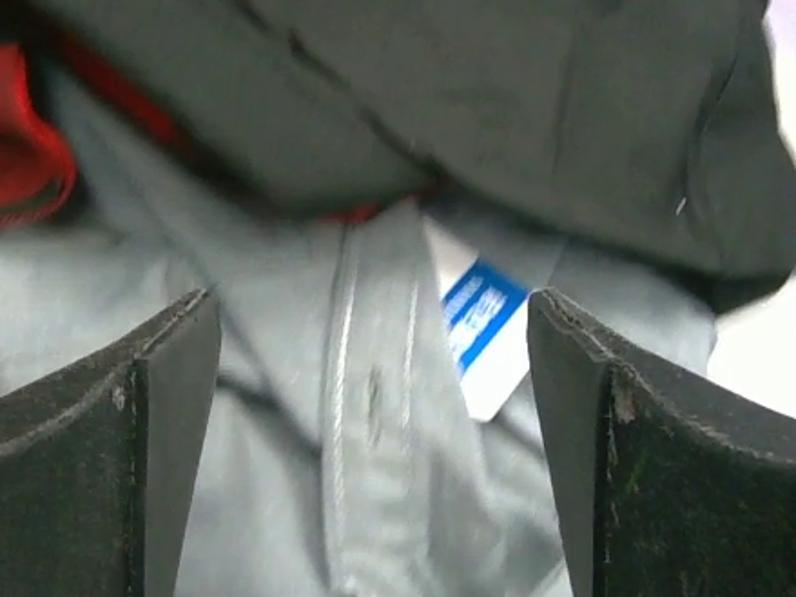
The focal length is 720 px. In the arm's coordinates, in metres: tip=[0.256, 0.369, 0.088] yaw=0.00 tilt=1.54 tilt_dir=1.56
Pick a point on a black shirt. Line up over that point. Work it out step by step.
Black shirt: pixel (475, 22)
Going straight down, the gripper lands at: (273, 423)
Error right in the image: about 0.035 m
Error up in the image: about 0.112 m
Image right, in the arm's axes = (cos(yaw), sin(yaw)) = (cos(0.00), sin(0.00)) = (1.000, 0.000)
Image up, in the arm's axes = (-sin(yaw), cos(yaw)) = (0.000, 1.000)
Move = error right * image right + error up * image up = 0.035 * (1.000, 0.000) + 0.112 * (0.000, 1.000) = (0.035, 0.112) m
New position = tip + move = (0.256, 0.369) + (0.035, 0.112) = (0.291, 0.481) m
Distance to move = sqrt(0.035^2 + 0.112^2) = 0.117 m
Lined up already (within 0.02 m)? 0.117 >= 0.02, so no
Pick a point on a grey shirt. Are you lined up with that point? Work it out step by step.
Grey shirt: pixel (367, 403)
Going straight down, the gripper lands at: (273, 423)
Error right in the image: about 0.022 m
Error up in the image: about 0.003 m
Image right, in the arm's axes = (cos(yaw), sin(yaw)) = (cos(0.00), sin(0.00)) = (1.000, 0.000)
Image up, in the arm's axes = (-sin(yaw), cos(yaw)) = (0.000, 1.000)
Move = error right * image right + error up * image up = 0.022 * (1.000, 0.000) + 0.003 * (0.000, 1.000) = (0.022, 0.003) m
New position = tip + move = (0.256, 0.369) + (0.022, 0.003) = (0.278, 0.372) m
Distance to move = sqrt(0.022^2 + 0.003^2) = 0.022 m
Lined up (within 0.02 m)? 0.022 >= 0.02, so no
